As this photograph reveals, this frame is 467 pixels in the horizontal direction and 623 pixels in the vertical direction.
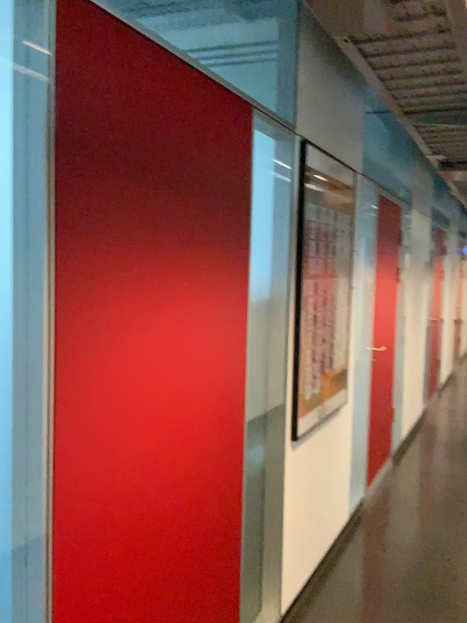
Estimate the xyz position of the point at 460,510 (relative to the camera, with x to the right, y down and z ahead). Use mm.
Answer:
(1477, 1298, 4233)

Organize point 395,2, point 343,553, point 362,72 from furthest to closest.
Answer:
point 343,553 → point 362,72 → point 395,2

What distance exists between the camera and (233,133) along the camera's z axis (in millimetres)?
2183

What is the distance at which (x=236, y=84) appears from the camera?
95.3 inches

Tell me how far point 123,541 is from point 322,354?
1661 millimetres

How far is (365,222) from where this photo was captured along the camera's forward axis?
169 inches

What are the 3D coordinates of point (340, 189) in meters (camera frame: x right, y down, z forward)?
(0.57, -0.65, 3.45)

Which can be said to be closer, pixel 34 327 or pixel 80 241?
pixel 34 327

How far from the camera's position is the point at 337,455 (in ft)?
12.4

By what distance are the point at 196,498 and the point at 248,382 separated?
0.74 metres

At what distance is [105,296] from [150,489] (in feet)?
1.88

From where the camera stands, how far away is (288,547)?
3.00 meters

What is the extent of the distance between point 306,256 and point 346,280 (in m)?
1.05

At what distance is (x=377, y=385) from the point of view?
4771 millimetres

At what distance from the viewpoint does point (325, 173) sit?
3.13m

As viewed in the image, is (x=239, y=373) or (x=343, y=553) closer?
(x=239, y=373)

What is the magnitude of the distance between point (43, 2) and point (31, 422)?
852mm

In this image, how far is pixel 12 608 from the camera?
1.40 metres

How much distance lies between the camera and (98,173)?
1489 mm

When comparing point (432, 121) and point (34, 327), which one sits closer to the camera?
point (34, 327)

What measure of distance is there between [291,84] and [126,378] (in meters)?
1.63

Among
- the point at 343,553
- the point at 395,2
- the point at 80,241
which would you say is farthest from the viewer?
the point at 343,553

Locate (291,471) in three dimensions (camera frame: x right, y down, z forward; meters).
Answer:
(0.26, 0.72, 2.95)
